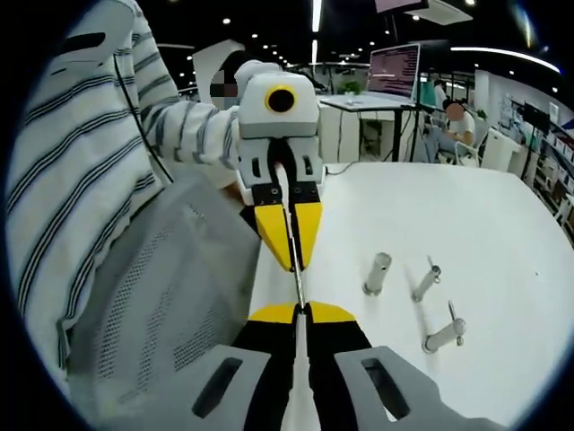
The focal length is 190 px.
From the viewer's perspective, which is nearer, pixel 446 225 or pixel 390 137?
pixel 446 225

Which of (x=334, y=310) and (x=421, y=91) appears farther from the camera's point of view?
(x=421, y=91)

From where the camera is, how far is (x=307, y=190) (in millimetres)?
148

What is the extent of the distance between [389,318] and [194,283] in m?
0.25

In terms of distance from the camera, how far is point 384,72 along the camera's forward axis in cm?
53.9

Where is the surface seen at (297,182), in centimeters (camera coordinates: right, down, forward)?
(0.1, -3.0, 15.2)

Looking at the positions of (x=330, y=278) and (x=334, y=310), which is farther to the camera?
(x=330, y=278)

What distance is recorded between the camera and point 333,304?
219 millimetres

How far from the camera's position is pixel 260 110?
14.6cm

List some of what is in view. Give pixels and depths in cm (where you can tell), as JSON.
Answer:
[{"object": "bare pin", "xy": [378, 273], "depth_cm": 19.1}, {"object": "wire", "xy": [296, 285]}]

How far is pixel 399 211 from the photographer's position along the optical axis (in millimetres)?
338

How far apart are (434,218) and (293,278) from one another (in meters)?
0.30

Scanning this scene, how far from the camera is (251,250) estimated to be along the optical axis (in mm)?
304

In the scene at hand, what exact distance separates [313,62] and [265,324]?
5792 millimetres

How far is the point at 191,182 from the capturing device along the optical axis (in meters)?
0.23

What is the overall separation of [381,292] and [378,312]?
0.102 feet

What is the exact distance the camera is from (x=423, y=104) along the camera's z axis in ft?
3.91

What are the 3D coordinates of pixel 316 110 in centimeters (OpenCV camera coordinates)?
(1.8, -9.9, 15.4)
